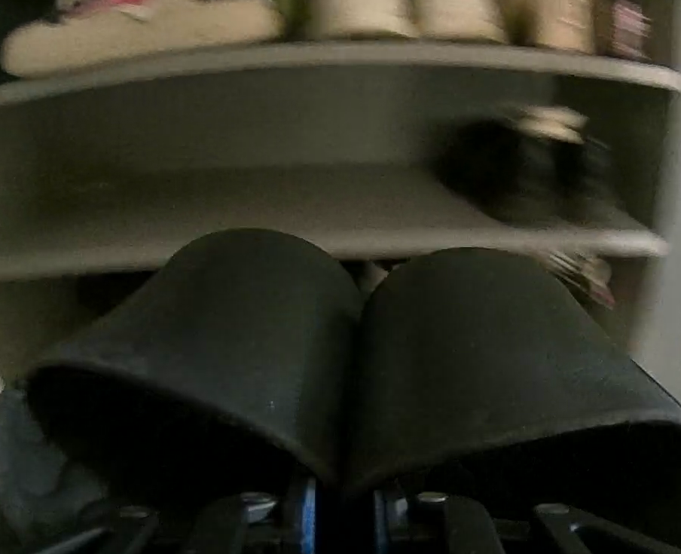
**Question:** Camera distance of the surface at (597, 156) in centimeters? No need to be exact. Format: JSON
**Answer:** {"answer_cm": 51}

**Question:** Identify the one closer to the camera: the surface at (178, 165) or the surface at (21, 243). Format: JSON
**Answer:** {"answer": "surface at (21, 243)"}

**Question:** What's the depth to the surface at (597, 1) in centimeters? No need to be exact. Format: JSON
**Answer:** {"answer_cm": 44}

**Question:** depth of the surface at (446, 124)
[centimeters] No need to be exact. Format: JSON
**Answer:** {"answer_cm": 75}

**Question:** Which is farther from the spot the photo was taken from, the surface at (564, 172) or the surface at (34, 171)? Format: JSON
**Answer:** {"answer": "surface at (34, 171)"}

